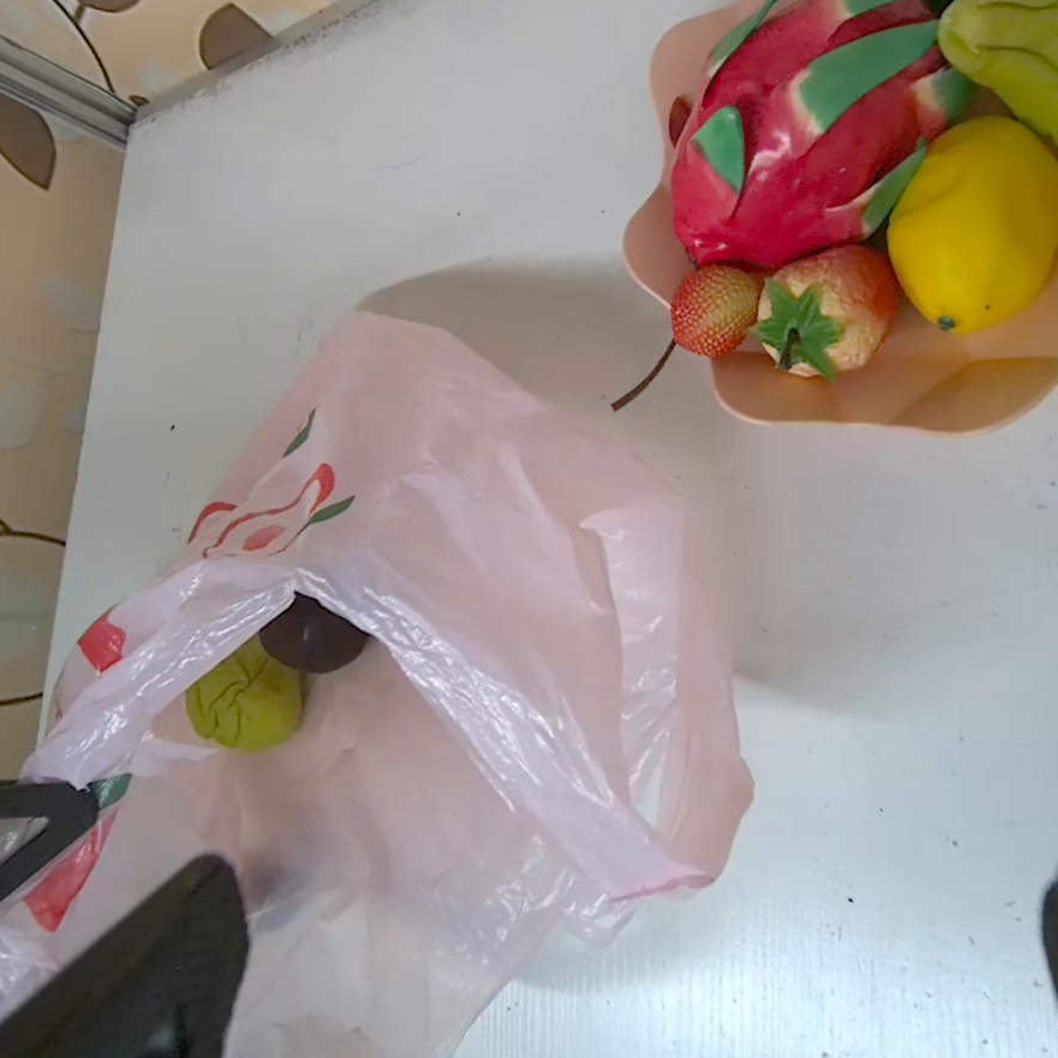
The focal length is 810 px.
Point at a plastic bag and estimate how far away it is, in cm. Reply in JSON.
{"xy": [410, 864], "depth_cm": 45.8}
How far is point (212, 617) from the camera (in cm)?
29.4
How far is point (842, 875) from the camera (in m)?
0.34
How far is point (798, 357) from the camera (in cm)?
32.7
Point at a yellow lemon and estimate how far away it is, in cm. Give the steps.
Location: (980, 211)
Edges: (909, 183), (1051, 267)
Apparent size = √((1051 − 909)² + (267 − 183)²) = 165 px
Real size ≈ 6.0 cm
Depth = focal length × real size / apparent size = 810 × 6.0 / 165 = 29.5 cm
